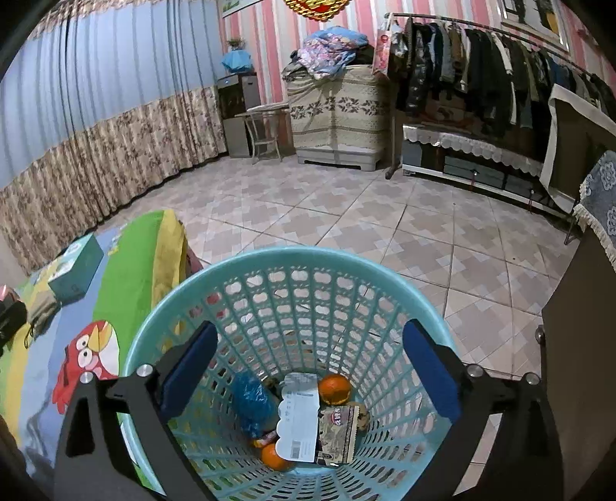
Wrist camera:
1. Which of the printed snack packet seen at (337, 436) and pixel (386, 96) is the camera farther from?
pixel (386, 96)
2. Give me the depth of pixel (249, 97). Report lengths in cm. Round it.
about 216cm
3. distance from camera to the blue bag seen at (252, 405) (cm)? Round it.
about 23cm
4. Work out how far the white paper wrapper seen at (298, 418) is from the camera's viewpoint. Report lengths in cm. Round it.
about 26cm
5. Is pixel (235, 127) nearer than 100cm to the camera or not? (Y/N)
N
